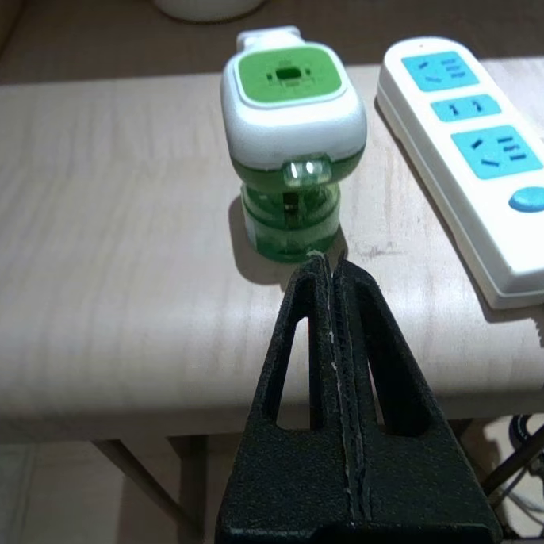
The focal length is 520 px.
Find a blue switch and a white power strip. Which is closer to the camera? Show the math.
Blue switch: at (438, 70), depth ≈ 27.1 cm
White power strip: at (536, 240), depth ≈ 20.8 cm
Compare the depths: 20.8 < 27.1
Closer: white power strip
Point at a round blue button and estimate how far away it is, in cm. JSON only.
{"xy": [533, 199], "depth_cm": 21.6}
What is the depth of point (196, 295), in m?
0.234
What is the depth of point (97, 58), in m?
0.339
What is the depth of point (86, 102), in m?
0.313
